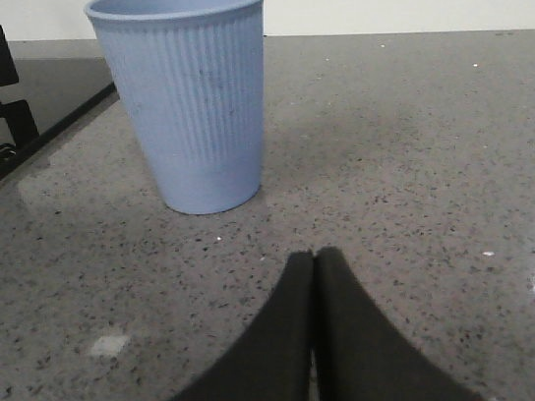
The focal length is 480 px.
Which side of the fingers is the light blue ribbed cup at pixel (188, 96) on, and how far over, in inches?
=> My estimate is 2.2 inches to the left.
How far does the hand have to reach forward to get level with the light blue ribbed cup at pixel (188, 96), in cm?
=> 11.2 centimeters from the fingertips.
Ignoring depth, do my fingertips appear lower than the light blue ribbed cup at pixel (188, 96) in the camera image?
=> Yes.
